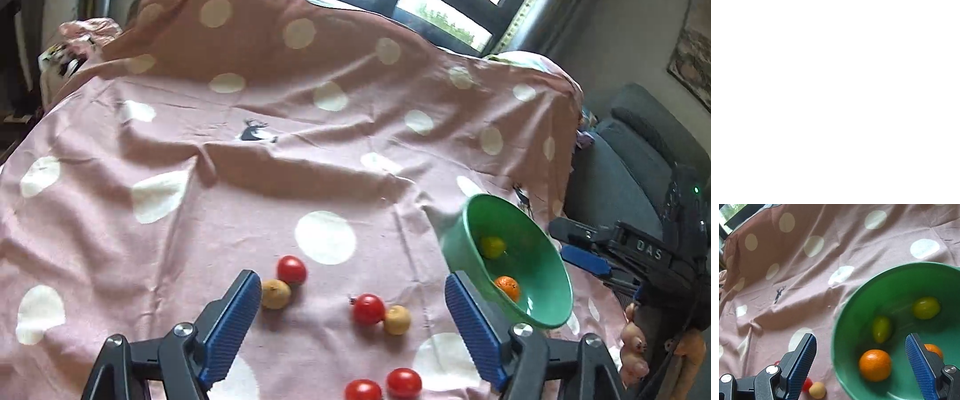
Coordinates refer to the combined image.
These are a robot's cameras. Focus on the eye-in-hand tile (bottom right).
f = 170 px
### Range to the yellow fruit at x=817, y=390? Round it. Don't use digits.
nine inches

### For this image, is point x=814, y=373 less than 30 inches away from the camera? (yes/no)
yes

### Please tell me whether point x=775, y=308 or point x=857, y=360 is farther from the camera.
point x=775, y=308

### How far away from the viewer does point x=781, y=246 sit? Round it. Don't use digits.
twenty-three inches

